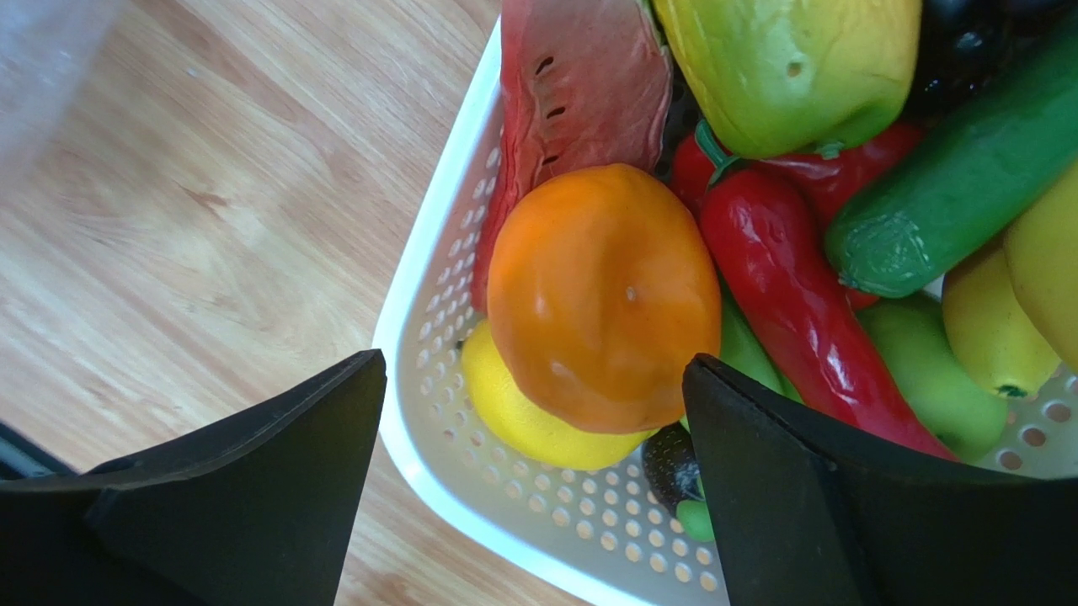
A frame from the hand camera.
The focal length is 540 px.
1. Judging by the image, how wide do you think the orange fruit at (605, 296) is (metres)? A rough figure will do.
0.07 metres
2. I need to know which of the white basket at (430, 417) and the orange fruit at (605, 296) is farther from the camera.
the white basket
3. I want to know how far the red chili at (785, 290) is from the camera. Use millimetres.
161 millimetres
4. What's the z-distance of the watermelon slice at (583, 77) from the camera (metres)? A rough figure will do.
0.15 metres
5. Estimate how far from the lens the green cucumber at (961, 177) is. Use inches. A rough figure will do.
5 inches
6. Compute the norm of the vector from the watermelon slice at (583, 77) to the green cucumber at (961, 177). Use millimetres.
100 millimetres
